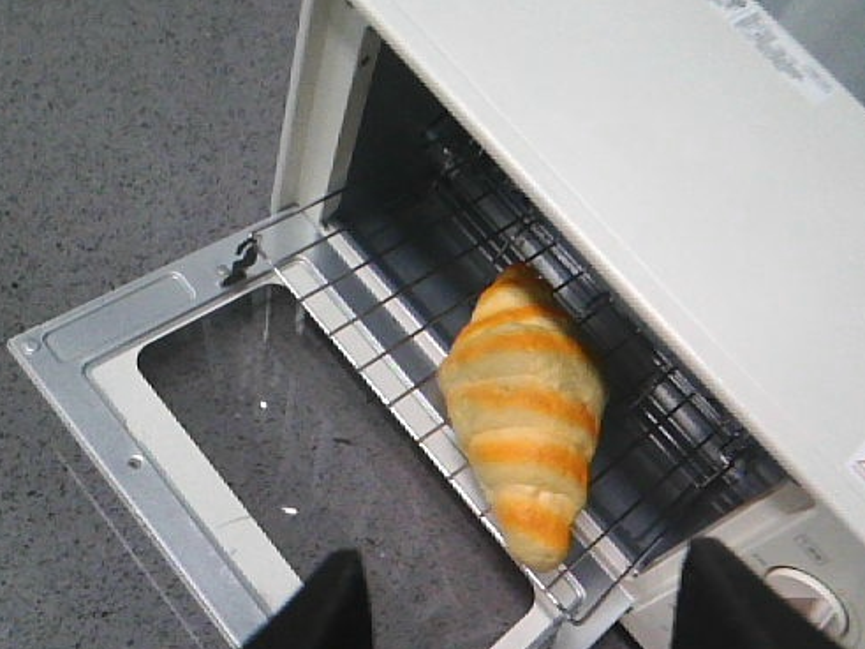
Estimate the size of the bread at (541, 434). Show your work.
Physical size ≈ 11.4 cm
Endpoints: (479, 299), (578, 512)
Apparent size = √((578 − 479)² + (512 − 299)²) = 235 px
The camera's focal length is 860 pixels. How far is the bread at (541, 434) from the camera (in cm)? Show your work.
Depth = focal length × physical size / apparent size = 860 × 11.4 / 235 = 41.7 cm
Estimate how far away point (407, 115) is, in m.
0.457
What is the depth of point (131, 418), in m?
0.402
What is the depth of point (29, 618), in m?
0.382
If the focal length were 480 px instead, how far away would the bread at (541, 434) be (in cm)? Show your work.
Depth = focal length × physical size / apparent size = 480 × 11.4 / 235 = 23.3 cm
